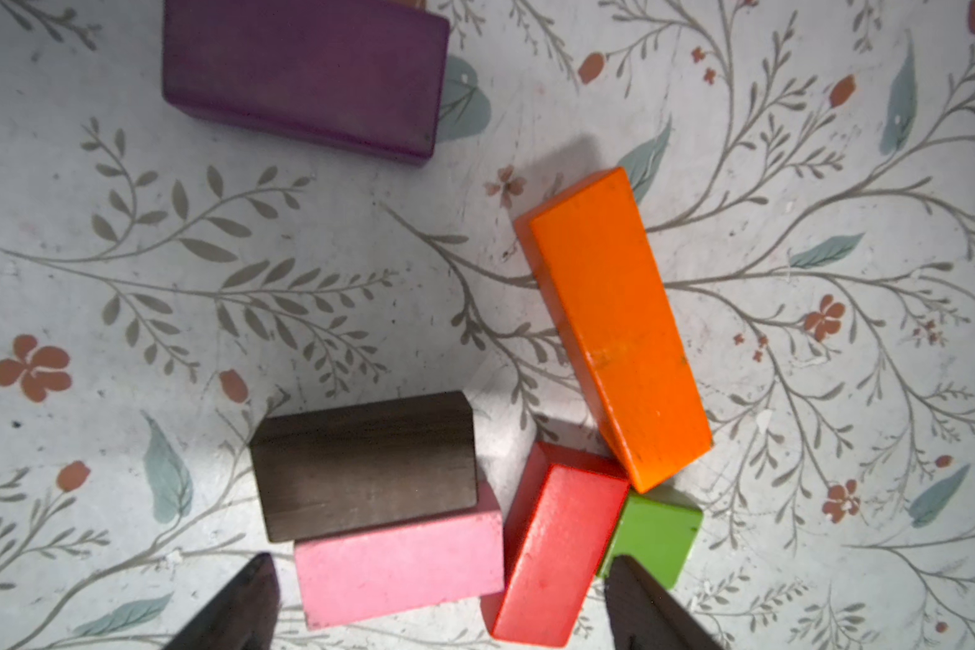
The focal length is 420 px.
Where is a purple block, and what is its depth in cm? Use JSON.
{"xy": [300, 63], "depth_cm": 9.1}
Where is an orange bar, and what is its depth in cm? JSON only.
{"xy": [618, 330], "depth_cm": 11.8}
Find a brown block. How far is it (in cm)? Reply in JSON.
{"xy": [366, 464], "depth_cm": 11.5}
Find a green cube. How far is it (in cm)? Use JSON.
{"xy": [657, 535], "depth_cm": 13.7}
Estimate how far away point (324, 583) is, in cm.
12.0
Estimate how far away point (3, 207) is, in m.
0.10
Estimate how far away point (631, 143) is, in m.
0.12
